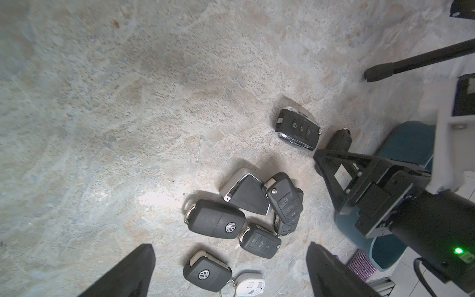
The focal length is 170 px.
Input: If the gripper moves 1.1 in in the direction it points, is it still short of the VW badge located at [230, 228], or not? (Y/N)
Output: Y.
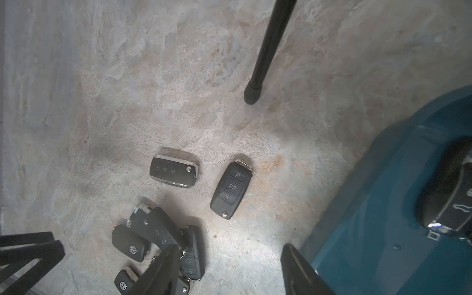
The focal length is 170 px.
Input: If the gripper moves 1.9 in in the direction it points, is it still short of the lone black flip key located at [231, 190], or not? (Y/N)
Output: Y.
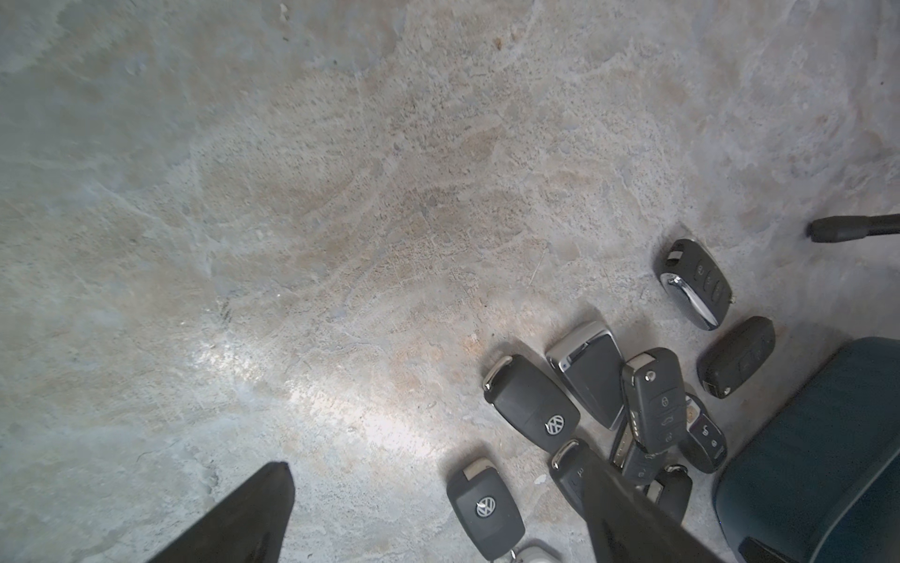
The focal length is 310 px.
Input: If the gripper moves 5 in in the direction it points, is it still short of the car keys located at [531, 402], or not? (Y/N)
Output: N.
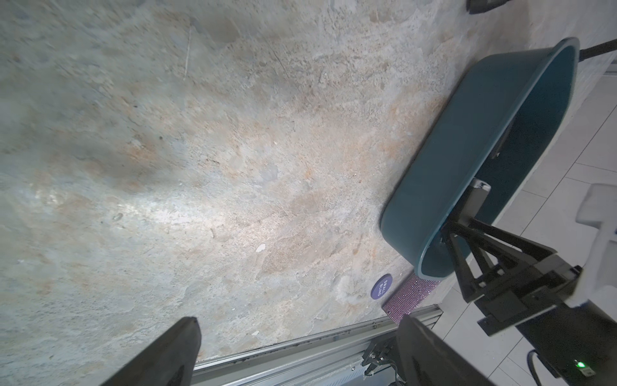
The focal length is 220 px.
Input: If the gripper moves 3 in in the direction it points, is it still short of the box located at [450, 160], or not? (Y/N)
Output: Y.
